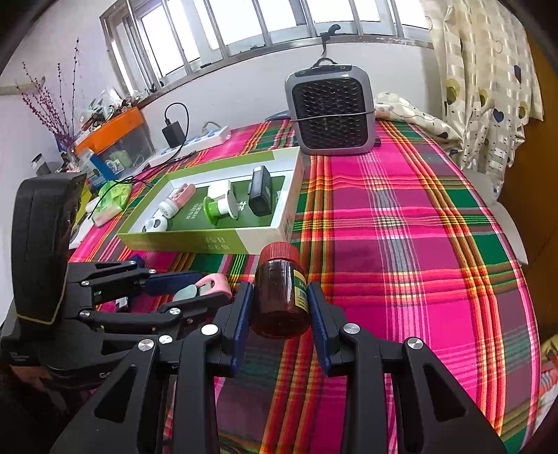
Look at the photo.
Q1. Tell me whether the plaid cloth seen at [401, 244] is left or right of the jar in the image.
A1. right

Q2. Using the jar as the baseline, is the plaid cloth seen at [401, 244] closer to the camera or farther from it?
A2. farther

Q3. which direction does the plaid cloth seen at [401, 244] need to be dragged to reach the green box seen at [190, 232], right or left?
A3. left

